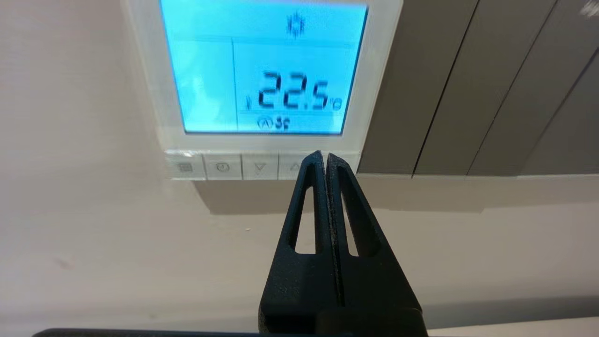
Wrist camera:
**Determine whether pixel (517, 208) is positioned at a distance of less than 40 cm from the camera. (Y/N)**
Y

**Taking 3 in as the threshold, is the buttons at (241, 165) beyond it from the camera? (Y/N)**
Y

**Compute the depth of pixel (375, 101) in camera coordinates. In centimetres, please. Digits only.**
12.0

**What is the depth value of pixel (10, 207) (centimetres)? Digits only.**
16.1

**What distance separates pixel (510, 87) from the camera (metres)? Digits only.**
0.125

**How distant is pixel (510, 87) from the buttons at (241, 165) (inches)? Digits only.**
4.7

